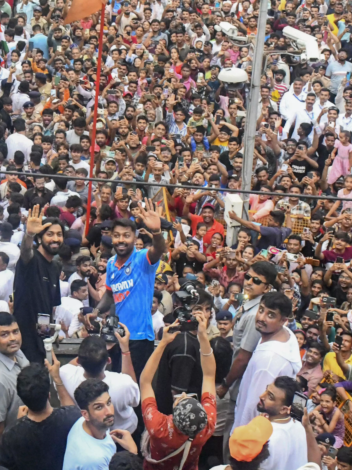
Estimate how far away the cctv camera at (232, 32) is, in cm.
1045.3
